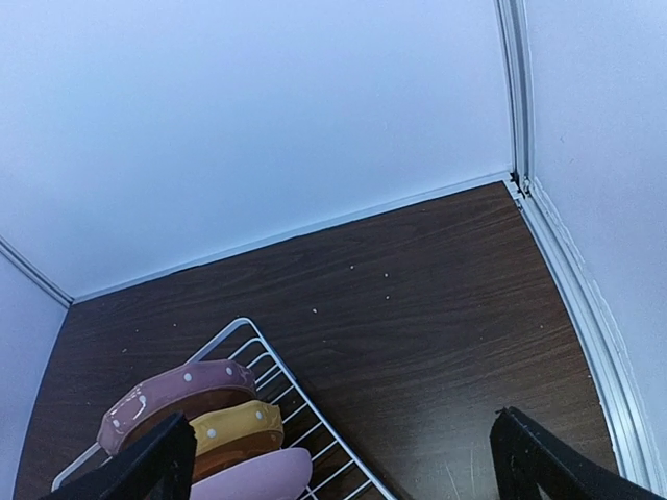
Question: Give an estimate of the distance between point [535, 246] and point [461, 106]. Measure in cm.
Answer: 23.0 centimetres.

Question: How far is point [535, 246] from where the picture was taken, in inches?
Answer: 17.1 inches.

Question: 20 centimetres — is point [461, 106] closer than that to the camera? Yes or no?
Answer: No.

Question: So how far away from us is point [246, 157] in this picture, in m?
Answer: 0.539 metres.

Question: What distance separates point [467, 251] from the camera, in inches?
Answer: 18.6 inches.

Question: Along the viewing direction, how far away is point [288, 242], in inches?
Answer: 24.4 inches.

